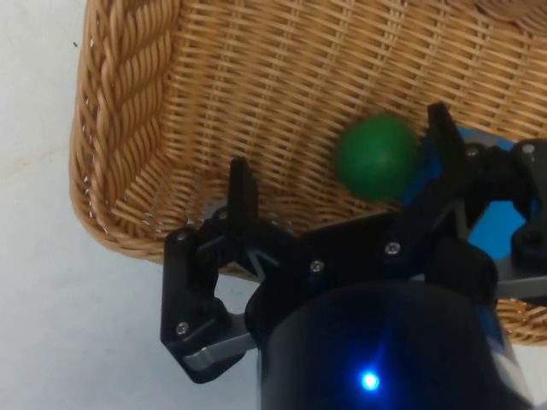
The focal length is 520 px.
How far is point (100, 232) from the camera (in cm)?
25.3
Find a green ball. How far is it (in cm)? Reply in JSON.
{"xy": [377, 160], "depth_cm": 26.0}
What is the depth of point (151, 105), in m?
0.265
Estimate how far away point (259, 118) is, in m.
0.284
